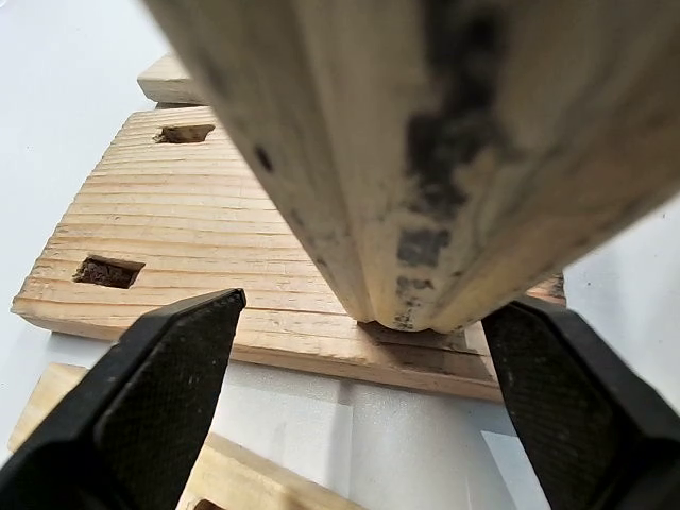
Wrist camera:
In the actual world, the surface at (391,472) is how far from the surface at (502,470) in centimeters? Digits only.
3.6

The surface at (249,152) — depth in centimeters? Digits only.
4.5

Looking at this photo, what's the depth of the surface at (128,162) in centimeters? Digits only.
18.1

